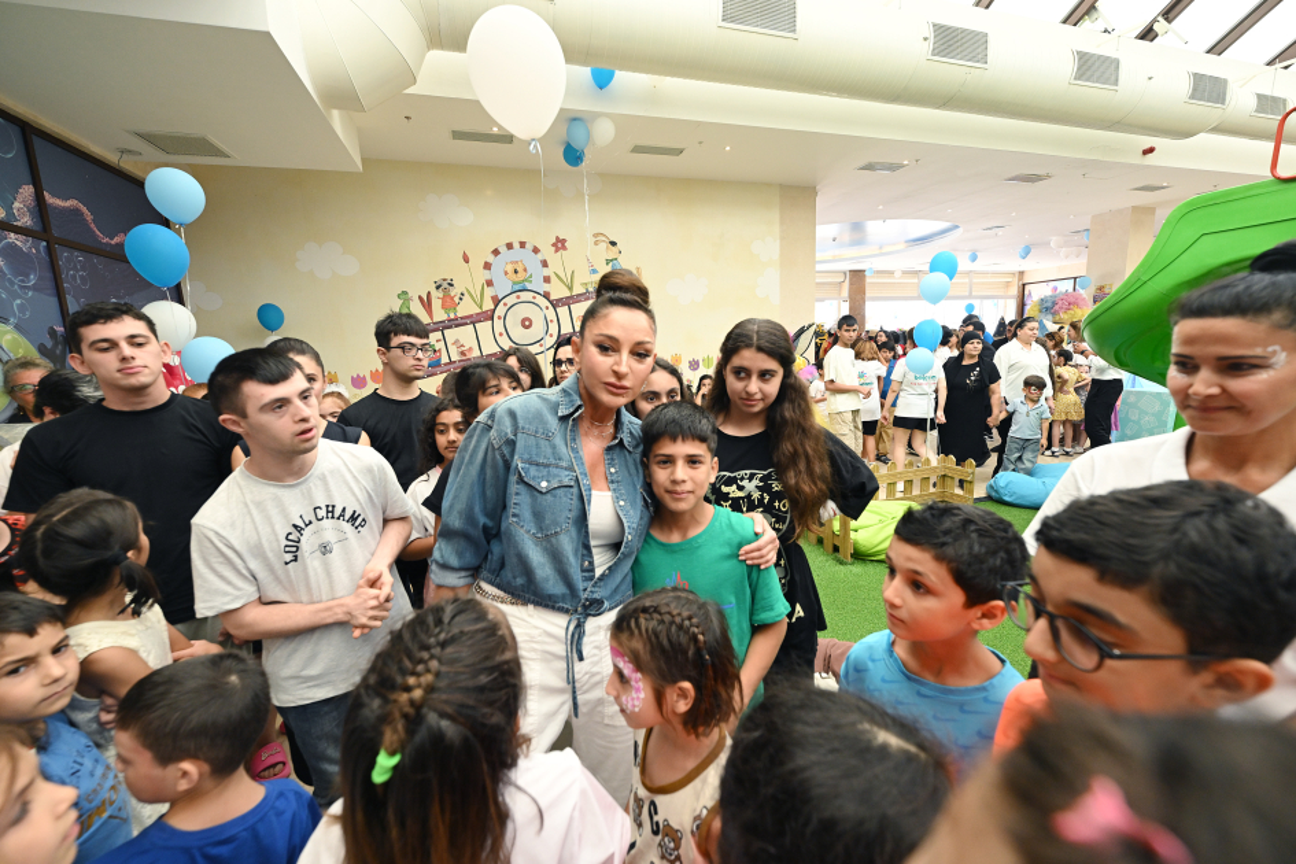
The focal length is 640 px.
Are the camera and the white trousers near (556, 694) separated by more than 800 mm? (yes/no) Yes.
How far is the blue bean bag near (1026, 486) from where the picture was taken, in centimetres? Close to 468.9 cm.
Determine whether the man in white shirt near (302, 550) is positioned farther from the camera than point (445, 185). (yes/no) No.
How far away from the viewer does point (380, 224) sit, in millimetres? 5936 mm, roughly.
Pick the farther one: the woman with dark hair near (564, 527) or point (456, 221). Point (456, 221) is the more distant one.
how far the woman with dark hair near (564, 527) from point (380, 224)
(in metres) They're about 5.344 m apart.
